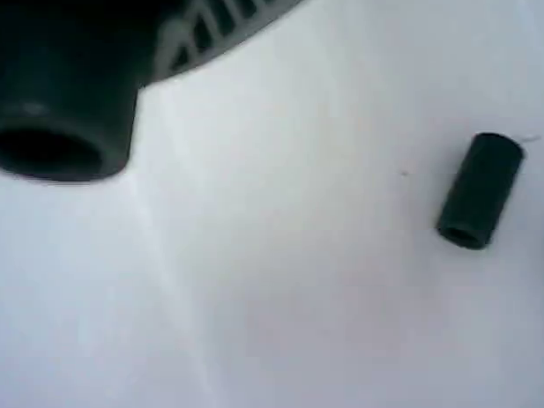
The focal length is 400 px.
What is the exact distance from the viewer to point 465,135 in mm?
240

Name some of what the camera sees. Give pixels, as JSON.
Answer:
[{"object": "sleeve", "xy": [57, 123]}]

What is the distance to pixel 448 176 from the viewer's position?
243 millimetres

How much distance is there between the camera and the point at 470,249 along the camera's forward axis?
245mm

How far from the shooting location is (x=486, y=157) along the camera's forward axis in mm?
224

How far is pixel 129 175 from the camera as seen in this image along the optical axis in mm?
272

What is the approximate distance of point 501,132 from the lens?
237 mm

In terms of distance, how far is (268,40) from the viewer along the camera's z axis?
0.824 feet

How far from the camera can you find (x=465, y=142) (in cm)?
24.0

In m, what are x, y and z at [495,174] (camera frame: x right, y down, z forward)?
(0.126, -0.016, 0.222)

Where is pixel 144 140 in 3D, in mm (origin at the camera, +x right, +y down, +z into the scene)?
(-85, -42, 269)
